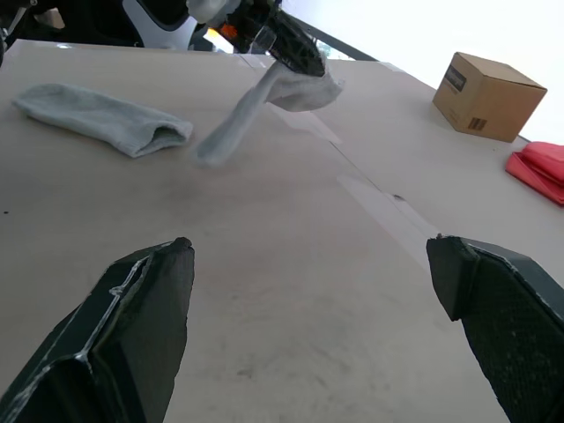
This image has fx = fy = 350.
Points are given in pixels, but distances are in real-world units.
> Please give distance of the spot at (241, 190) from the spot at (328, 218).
82 mm
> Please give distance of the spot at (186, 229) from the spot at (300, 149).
192 mm
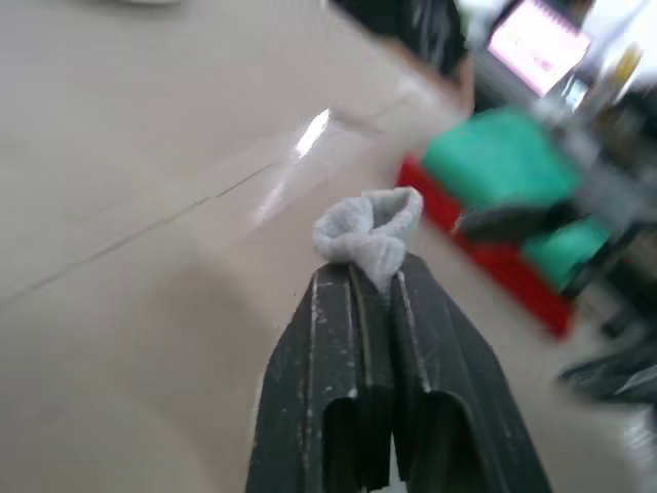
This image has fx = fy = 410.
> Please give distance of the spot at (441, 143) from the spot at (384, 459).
352 mm
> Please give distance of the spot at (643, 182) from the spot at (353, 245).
170 mm
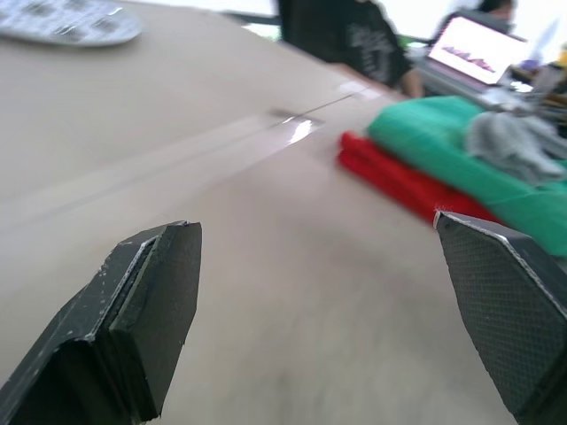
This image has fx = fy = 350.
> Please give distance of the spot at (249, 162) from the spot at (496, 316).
250 mm
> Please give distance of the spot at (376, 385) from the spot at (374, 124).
244 mm
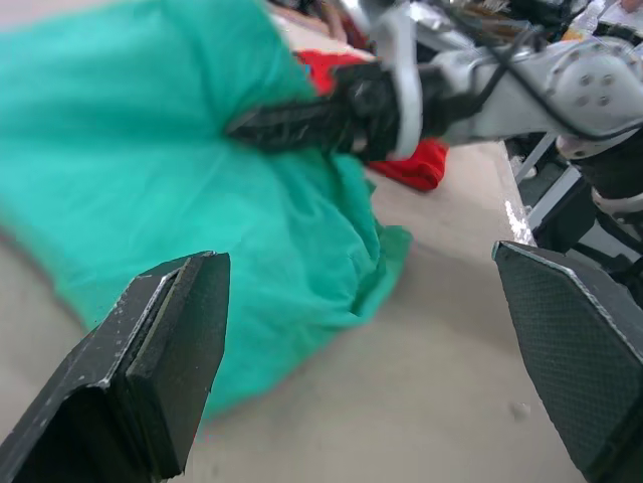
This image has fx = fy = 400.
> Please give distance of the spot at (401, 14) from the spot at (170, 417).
225 mm
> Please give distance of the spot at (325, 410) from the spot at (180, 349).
129 mm
